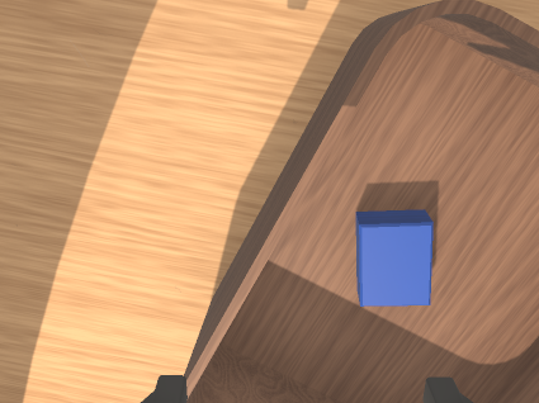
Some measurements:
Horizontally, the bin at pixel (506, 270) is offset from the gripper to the right.
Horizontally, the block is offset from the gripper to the right.
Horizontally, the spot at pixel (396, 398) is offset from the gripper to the right.
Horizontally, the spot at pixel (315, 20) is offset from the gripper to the right.
